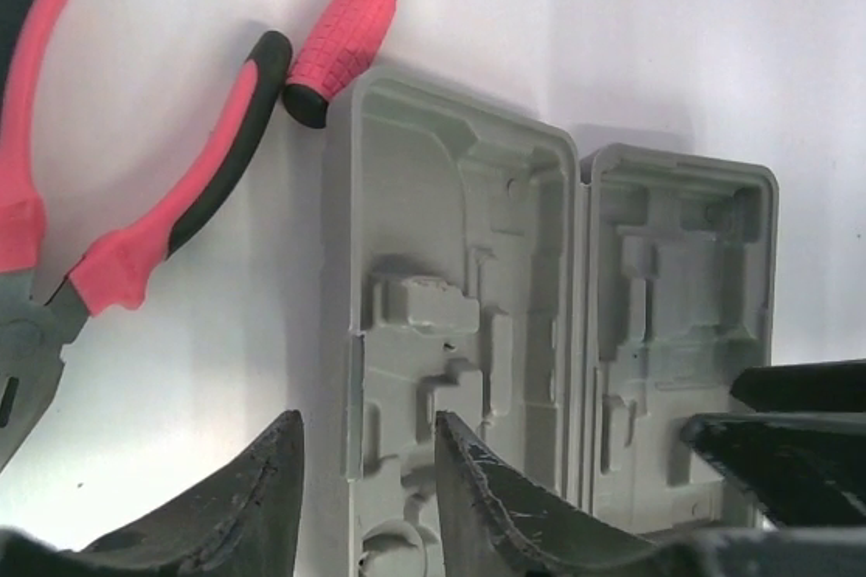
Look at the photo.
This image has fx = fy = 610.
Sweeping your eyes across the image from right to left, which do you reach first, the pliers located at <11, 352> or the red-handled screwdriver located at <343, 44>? The red-handled screwdriver.
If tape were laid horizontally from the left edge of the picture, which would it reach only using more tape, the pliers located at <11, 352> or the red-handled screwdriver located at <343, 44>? The red-handled screwdriver.
